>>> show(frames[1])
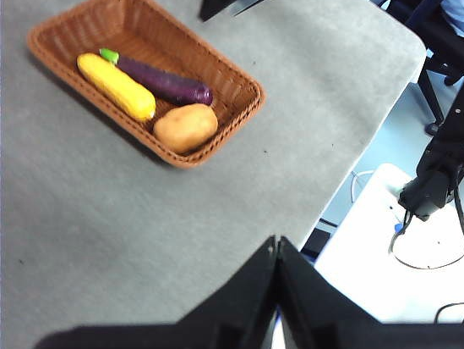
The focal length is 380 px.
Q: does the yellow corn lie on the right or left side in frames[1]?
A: Left
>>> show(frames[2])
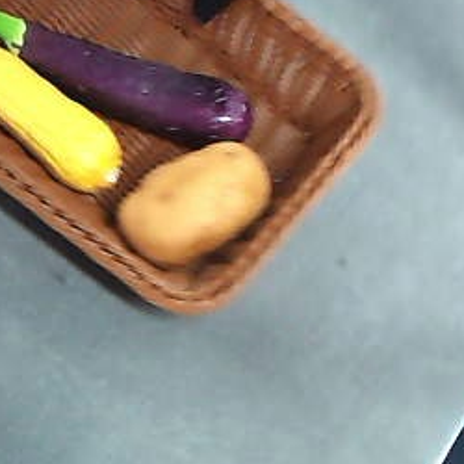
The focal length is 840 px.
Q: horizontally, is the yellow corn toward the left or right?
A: Left
